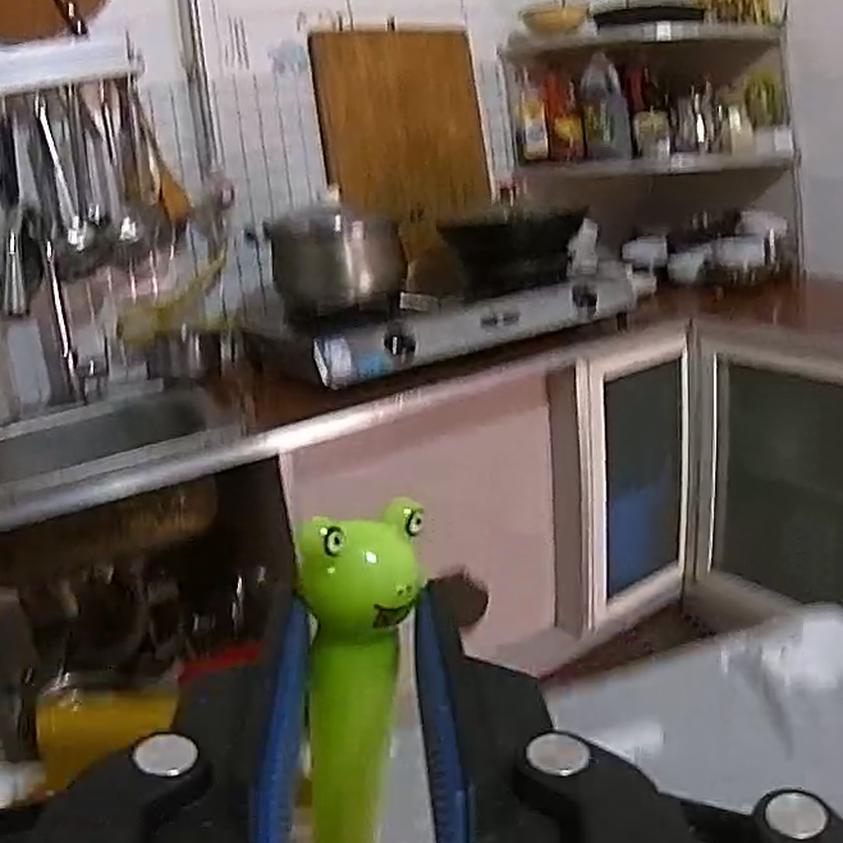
What's the range from the camera to the pot at (335, 255)?
A: 291 centimetres
B: 134 centimetres
C: 62 centimetres
D: 633 centimetres

B

Width of the pot at (335, 255) greater than 20 centimetres?
A: No
B: Yes

B

How far is the green frog-handled fork at (356, 567) located from the pot at (335, 255)?
A: 86 centimetres
B: 125 centimetres

B

What's the z-distance of the green frog-handled fork from the camera?
A: 21 centimetres
B: 11 centimetres

B

